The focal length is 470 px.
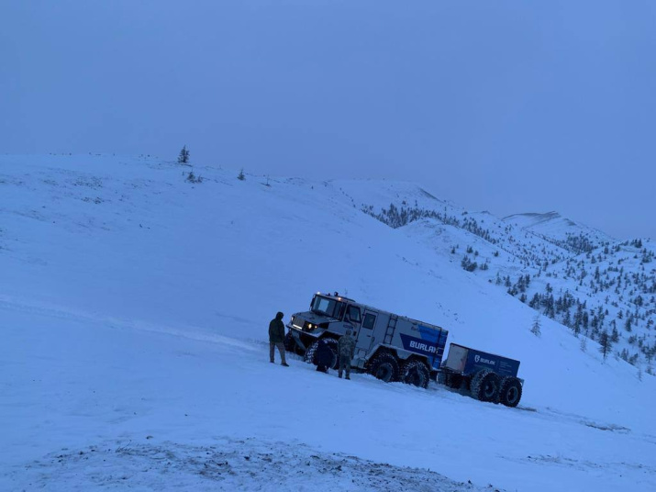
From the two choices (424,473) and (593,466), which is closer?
(424,473)

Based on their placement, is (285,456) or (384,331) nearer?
(285,456)

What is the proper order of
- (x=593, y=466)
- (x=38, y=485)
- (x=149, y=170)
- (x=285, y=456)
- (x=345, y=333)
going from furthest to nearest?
1. (x=149, y=170)
2. (x=345, y=333)
3. (x=593, y=466)
4. (x=285, y=456)
5. (x=38, y=485)

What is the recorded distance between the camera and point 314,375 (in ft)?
47.5

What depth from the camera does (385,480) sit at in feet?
22.1

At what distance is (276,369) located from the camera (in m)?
13.9

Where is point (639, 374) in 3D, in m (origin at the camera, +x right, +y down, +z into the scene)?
(27.19, 11.15, 40.69)

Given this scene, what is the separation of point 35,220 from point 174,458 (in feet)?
73.1

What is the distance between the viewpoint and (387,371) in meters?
18.4

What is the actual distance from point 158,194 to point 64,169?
636 cm

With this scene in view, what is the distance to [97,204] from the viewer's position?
28.6 meters

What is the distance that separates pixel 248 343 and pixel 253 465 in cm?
1294

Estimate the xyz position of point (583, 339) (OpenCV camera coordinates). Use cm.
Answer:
(2301, 837, 4197)

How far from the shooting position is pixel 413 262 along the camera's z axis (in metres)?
41.1

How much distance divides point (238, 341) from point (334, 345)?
440 cm

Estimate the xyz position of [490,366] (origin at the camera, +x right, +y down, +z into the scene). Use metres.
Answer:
(7.51, 5.58, 21.58)

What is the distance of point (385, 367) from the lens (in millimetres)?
18344

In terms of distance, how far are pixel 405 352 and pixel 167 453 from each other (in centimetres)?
1395

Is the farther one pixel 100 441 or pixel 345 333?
pixel 345 333

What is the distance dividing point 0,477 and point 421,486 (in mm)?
5240

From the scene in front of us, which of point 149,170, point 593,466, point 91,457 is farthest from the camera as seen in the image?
point 149,170

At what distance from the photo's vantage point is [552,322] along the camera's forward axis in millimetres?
44000

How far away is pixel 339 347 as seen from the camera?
16.4 m
